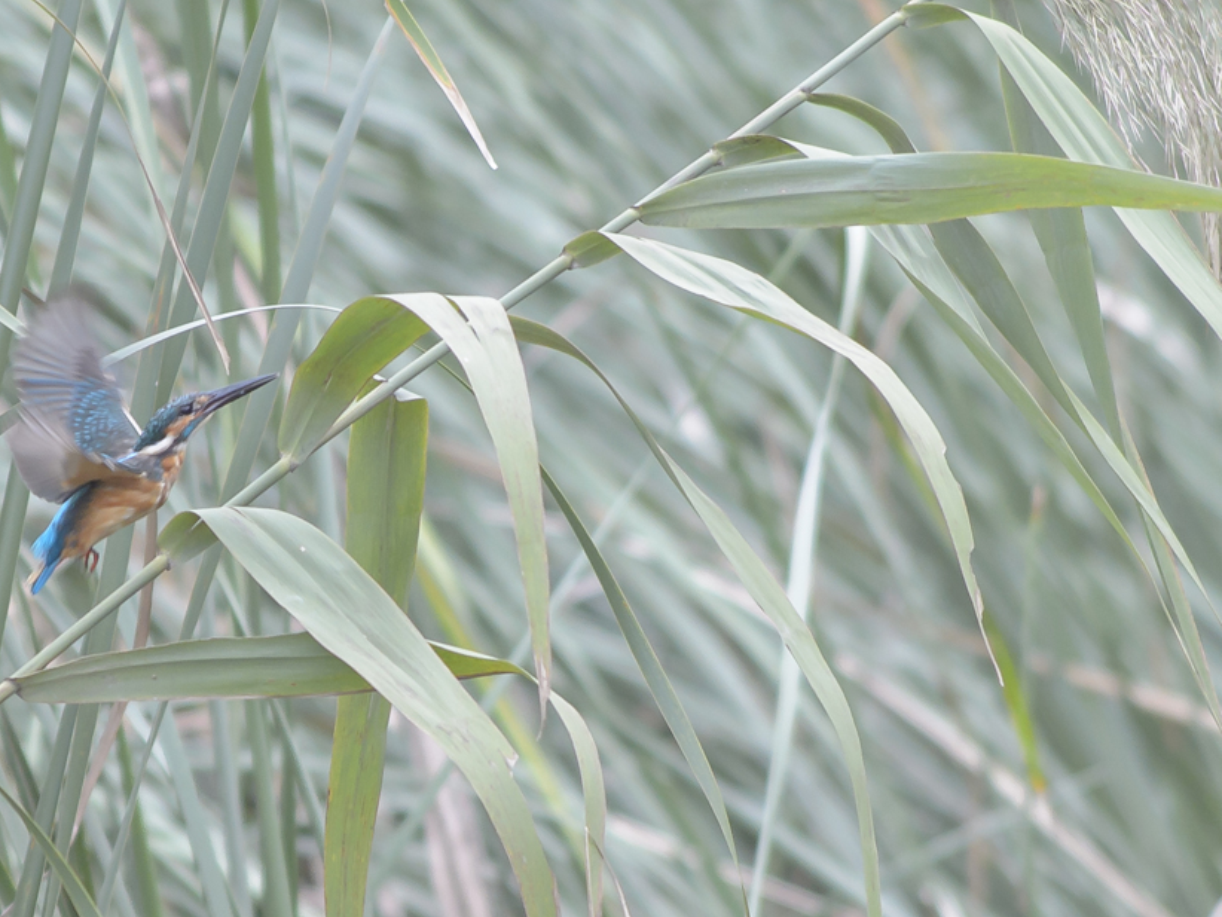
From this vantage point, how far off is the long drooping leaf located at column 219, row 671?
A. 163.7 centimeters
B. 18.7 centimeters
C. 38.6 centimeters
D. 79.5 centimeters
D. 79.5 centimeters
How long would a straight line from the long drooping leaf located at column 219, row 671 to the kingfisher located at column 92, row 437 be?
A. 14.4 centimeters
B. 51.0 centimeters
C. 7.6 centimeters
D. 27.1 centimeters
D. 27.1 centimeters
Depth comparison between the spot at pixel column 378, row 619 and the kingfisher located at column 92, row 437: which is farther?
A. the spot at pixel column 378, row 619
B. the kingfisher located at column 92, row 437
B. the kingfisher located at column 92, row 437
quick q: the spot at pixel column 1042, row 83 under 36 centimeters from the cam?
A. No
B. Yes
A. No
